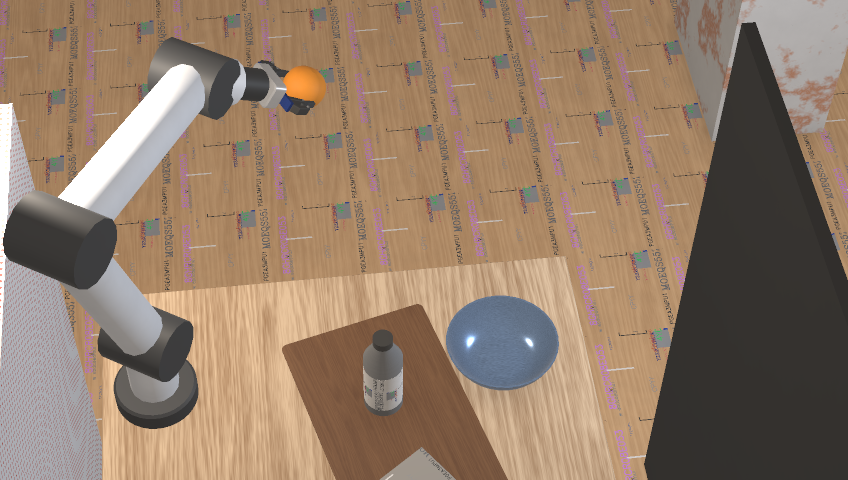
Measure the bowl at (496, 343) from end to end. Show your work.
True size ≈ 17.0 cm
Edges: (446, 343), (558, 343)
Size in the image = 558 − 446 = 112 px
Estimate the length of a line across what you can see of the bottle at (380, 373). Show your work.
True size ≈ 5.7 cm
Edges: (363, 373), (402, 373)
Size in the image = 402 − 363 = 39 px
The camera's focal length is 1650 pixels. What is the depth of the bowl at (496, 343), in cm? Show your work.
Depth = focal length × true size ÷ size in the image = 1650 × 17.0 ÷ 112 = 250.4 cm
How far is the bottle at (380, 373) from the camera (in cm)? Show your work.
Depth = focal length × true size ÷ size in the image = 1650 × 5.7 ÷ 39 = 241.2 cm
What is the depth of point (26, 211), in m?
2.00
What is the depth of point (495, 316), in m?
2.56
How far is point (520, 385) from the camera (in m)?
2.45
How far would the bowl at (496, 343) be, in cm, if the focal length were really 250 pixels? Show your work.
Depth = focal length × true size ÷ size in the image = 250 × 17.0 ÷ 112 = 37.9 cm
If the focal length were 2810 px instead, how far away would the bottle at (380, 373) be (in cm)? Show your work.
Depth = focal length × true size ÷ size in the image = 2810 × 5.7 ÷ 39 = 410.7 cm
